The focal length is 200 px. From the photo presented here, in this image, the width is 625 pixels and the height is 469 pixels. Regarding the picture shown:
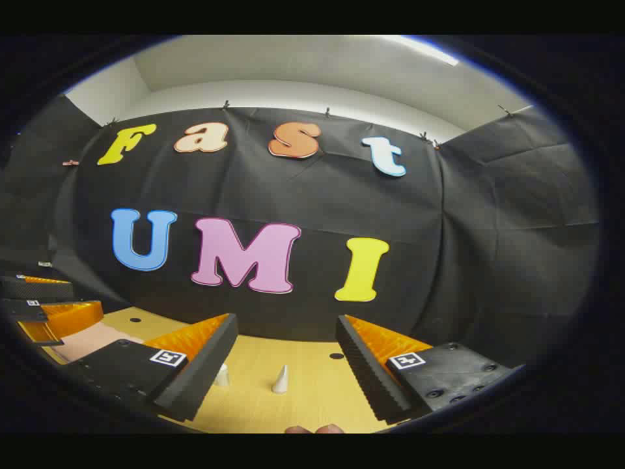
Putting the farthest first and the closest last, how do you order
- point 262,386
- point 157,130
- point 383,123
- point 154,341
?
point 383,123
point 157,130
point 262,386
point 154,341

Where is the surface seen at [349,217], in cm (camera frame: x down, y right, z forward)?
(-7.4, 13.8, 72.7)

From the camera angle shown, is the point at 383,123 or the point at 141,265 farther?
the point at 383,123

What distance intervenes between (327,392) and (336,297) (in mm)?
419

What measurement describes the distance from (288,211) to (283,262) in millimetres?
206

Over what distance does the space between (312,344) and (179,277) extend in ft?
2.163

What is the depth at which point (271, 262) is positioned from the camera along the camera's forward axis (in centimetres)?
67.8

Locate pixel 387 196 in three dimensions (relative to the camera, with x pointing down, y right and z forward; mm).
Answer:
(-182, 314, 757)

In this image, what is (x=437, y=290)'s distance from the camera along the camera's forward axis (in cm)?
75.3

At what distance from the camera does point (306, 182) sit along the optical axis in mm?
705

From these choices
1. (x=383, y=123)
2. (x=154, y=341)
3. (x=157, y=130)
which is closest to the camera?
(x=154, y=341)

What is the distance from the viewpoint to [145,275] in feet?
1.928

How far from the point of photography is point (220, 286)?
657mm

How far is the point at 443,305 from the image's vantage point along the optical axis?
696 millimetres

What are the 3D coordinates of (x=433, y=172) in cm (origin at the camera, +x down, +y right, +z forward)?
(-37.8, 64.1, 80.8)

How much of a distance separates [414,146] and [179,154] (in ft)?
3.667

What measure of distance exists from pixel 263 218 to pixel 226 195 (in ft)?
0.574

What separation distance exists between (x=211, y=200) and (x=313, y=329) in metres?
0.696

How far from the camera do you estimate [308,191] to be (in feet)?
2.316

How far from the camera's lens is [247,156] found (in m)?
0.673

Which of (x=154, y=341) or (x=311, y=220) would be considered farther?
(x=311, y=220)

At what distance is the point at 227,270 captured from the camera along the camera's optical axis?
2.152 feet

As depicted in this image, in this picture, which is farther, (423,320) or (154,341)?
(423,320)
